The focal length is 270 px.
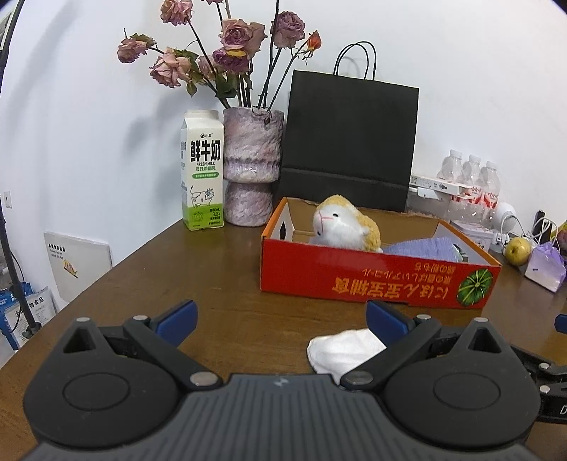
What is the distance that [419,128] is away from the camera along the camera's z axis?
21.09 inches

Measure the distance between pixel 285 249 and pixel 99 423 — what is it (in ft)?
0.86

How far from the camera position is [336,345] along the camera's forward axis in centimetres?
22.3

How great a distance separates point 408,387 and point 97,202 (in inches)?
35.80

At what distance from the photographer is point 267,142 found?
484mm

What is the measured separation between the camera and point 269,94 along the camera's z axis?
0.55 m

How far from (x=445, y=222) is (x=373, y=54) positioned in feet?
1.37

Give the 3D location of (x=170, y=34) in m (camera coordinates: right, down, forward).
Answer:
(-0.298, -0.542, 0.508)

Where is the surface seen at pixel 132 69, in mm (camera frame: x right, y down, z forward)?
(-422, -471, 548)

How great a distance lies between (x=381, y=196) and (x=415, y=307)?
25.3cm

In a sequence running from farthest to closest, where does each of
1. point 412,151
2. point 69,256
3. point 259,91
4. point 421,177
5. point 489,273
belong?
point 69,256, point 259,91, point 421,177, point 412,151, point 489,273

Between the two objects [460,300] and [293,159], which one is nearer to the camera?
[460,300]

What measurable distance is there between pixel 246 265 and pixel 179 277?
0.332 feet

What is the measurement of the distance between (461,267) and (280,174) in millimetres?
370

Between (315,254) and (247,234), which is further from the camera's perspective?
(247,234)

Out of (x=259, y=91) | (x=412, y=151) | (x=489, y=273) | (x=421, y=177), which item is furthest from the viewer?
(x=259, y=91)

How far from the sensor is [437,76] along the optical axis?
0.48 meters

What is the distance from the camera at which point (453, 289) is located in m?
0.28

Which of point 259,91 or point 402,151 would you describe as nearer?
point 402,151

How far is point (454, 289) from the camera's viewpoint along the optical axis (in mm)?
285

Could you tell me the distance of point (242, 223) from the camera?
54.1 centimetres

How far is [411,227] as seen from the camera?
0.49 metres

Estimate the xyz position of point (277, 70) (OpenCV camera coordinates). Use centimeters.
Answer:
(-1.0, -38.5, 52.9)
